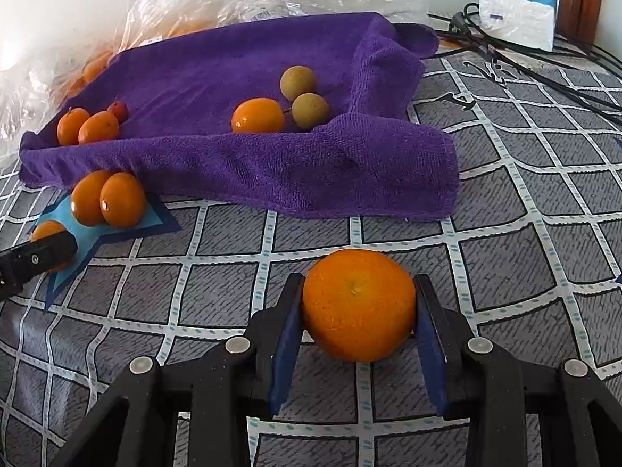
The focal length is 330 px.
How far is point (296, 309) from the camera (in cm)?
9.6
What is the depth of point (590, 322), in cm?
10.1
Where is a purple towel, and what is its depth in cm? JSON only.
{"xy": [365, 162], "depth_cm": 14.2}
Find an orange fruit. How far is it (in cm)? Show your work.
Position in the image: (356, 294)
Edge pixels: (301, 305), (415, 305)
Apparent size = 415 - 301 = 114 px
Actual size ≈ 3.6 cm
Distance from the camera = focal length · actual size / apparent size = 330 · 3.6 / 114 = 10.4 cm
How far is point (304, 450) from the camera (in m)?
0.089
